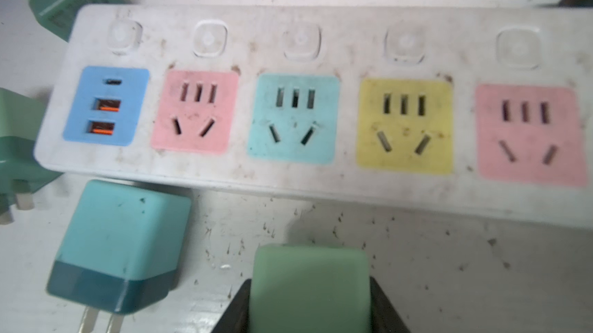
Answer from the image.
The teal plug at pixel [123, 236] is not as close as the yellow socket at pixel [405, 126] to which side edge of the photo, right or left? Return JSON.
Answer: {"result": "right"}
In Hebrew reading order, which of the teal plug at pixel [123, 236] or the power strip would be read last? Return JSON.
Answer: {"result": "the teal plug"}
If you packed items into a bag while scanning the picture left to right, would the teal socket at pixel [294, 118] go in after the yellow socket at pixel [405, 126]? Return JSON.
Answer: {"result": "no"}
Reading the picture downward from its upper edge, which comes last, the power strip or the teal socket at pixel [294, 118]? Return JSON.
Answer: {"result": "the power strip"}
If the robot collected items in top-down order as shown in the photo, which of the teal plug at pixel [123, 236] or the yellow socket at pixel [405, 126] would be collected later? Return JSON.
Answer: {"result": "the teal plug"}
